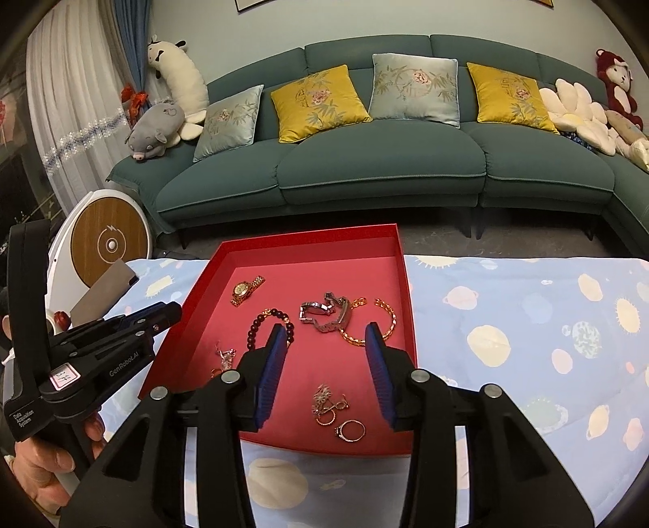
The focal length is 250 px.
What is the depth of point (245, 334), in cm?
26.3
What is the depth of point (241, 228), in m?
1.281
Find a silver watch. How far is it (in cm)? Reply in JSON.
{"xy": [327, 313], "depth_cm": 25.5}
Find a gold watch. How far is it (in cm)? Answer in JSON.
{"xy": [246, 289], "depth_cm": 29.8}
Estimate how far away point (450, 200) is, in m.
0.739
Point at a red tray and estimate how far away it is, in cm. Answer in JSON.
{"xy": [385, 271], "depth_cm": 29.1}
